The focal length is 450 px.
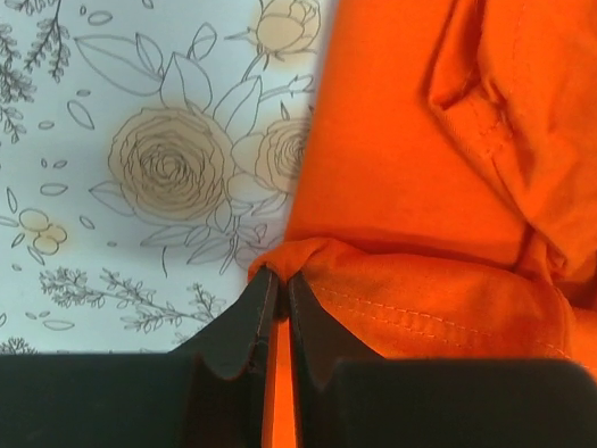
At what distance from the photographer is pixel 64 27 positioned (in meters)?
0.12

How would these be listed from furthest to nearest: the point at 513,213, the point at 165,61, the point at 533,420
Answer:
the point at 513,213, the point at 165,61, the point at 533,420

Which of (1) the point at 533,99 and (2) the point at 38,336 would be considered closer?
(1) the point at 533,99

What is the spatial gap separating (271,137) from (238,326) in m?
0.07

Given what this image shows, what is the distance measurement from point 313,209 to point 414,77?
0.05m

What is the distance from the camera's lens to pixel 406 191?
0.485 feet

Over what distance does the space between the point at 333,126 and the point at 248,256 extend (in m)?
0.06

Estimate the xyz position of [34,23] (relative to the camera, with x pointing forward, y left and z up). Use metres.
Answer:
(0.120, 0.073, 0.055)

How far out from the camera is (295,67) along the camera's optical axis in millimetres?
132

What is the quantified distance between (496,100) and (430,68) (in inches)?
0.82

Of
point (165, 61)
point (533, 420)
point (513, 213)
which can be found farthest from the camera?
point (513, 213)

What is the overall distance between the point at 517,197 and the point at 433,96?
42 mm

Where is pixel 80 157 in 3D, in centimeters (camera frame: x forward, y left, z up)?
(13.8, 6.9, 2.1)

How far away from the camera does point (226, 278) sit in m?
0.16

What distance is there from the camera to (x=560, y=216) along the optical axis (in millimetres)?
141

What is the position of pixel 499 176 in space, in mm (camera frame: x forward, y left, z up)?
(140, -63, 15)

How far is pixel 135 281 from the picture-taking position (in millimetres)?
161

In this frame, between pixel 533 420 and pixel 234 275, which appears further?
pixel 234 275

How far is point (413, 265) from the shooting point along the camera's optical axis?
14.9 cm

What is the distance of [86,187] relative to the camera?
0.14m

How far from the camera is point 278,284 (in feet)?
0.47

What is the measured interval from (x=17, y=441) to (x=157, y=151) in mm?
119

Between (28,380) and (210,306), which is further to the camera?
(210,306)
